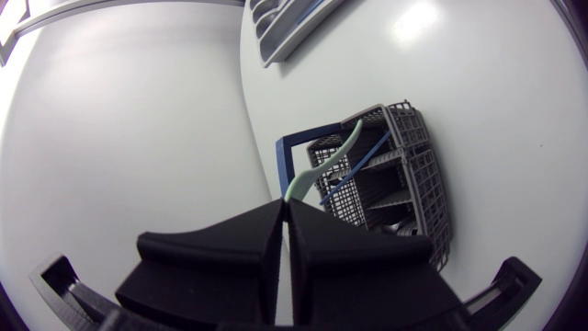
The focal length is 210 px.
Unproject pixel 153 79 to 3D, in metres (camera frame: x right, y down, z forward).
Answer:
(-0.508, -0.272, 0.657)

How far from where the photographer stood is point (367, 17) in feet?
0.981

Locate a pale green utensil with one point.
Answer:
(315,174)

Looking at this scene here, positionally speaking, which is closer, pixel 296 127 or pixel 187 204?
pixel 296 127

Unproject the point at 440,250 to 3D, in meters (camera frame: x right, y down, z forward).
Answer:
(0.193, 0.125, 0.183)

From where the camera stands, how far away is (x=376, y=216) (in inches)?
9.66

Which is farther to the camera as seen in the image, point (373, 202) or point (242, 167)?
point (242, 167)

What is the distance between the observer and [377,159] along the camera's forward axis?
239 mm

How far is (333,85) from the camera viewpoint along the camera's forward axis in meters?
0.405

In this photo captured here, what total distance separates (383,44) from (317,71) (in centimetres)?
17.4

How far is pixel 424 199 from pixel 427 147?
0.084 metres

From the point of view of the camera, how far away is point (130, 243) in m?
0.447

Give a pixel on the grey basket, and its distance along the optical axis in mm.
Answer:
[418,175], 194 mm

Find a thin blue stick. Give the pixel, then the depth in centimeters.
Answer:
(356, 167), 24.3 centimeters

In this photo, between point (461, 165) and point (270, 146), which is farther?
point (270, 146)

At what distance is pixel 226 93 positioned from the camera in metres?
0.790

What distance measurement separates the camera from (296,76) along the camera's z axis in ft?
1.654

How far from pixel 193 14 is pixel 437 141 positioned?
1.167m

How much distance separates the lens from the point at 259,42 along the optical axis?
1.709ft

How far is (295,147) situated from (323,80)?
0.196 meters
